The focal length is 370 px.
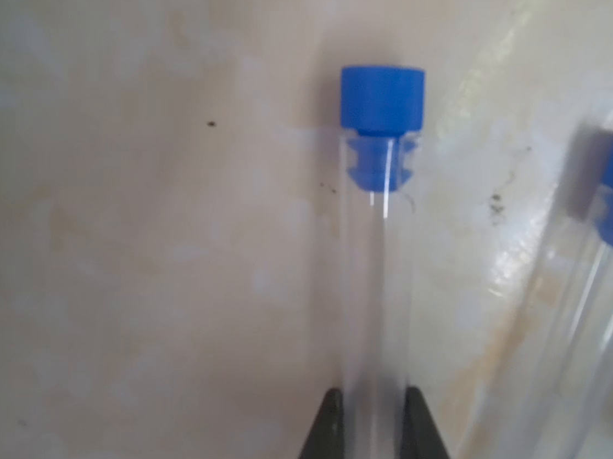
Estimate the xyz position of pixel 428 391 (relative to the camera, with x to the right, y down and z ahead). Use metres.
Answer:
(0.033, 0.040, 0.096)

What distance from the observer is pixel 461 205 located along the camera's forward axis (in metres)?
0.078

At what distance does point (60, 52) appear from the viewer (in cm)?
8.6

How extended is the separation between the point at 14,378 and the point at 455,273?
0.125 m

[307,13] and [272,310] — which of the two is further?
[272,310]

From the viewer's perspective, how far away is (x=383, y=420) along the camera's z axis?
89 mm

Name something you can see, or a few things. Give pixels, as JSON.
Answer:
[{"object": "clear tube", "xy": [377, 270]}]

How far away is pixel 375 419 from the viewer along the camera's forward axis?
89 mm

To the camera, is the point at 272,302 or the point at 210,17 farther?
the point at 272,302

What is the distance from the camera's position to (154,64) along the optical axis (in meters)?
0.083

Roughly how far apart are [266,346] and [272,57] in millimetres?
67

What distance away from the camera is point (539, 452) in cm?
9.6

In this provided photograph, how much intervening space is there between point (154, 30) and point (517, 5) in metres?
0.073

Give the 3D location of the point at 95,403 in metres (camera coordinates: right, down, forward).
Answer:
(-0.057, 0.045, 0.120)

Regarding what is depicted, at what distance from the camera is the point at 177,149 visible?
8.8 centimetres

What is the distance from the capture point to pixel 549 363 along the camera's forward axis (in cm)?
8.6

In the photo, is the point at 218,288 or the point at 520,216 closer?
the point at 520,216

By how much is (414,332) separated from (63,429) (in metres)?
0.107
